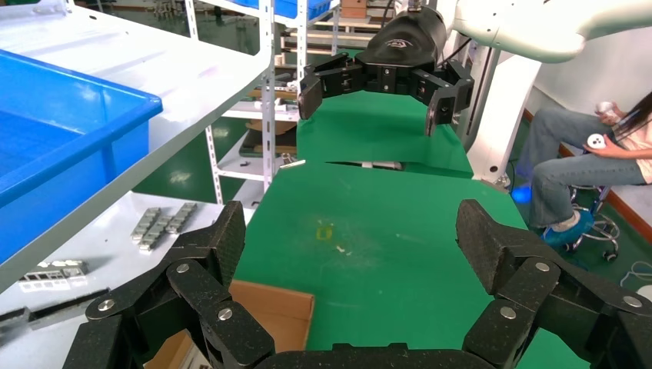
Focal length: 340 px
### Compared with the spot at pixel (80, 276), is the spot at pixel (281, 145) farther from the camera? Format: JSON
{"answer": true}

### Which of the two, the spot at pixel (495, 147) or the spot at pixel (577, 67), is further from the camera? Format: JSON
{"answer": "spot at pixel (577, 67)"}

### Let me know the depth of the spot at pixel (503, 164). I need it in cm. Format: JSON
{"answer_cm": 187}

